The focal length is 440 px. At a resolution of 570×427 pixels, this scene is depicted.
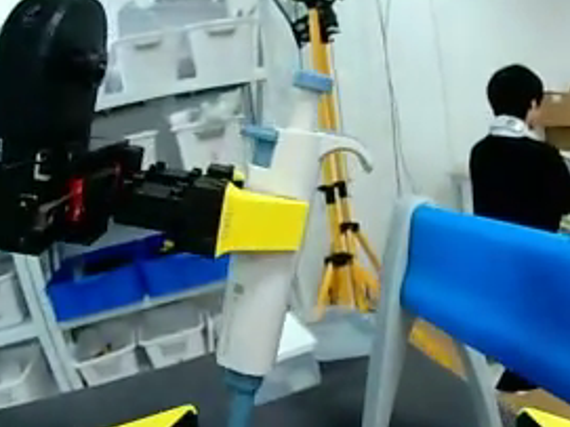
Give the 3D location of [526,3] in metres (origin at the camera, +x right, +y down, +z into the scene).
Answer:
(1.768, -1.690, 2.782)

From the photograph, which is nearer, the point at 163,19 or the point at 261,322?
the point at 261,322

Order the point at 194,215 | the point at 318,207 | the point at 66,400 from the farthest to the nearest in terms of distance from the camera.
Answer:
the point at 318,207, the point at 66,400, the point at 194,215

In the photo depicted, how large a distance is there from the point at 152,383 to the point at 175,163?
1.359 m

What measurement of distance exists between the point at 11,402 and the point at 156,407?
5.179ft

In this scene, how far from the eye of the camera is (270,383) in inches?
21.33

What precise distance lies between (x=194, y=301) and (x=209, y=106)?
0.964 m

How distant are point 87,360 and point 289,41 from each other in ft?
6.169

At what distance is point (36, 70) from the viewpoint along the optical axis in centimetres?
15.2

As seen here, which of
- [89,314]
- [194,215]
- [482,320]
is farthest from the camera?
[89,314]

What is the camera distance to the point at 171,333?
6.606 feet

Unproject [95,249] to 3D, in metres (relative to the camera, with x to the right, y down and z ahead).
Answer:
(-1.028, 0.168, 2.241)

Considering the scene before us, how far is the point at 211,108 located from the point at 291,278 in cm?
153.2

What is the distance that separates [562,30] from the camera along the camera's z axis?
290.4cm

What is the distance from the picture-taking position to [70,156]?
0.168m

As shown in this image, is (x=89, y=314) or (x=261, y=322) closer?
(x=261, y=322)

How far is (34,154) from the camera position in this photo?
0.160 m

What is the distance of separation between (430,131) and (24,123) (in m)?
2.753

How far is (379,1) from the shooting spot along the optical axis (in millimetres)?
2469

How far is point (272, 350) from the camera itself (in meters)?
0.213

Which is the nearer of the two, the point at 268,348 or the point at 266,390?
the point at 268,348

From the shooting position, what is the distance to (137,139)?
171.4 cm

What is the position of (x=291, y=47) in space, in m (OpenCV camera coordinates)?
(0.010, -0.902, 2.299)
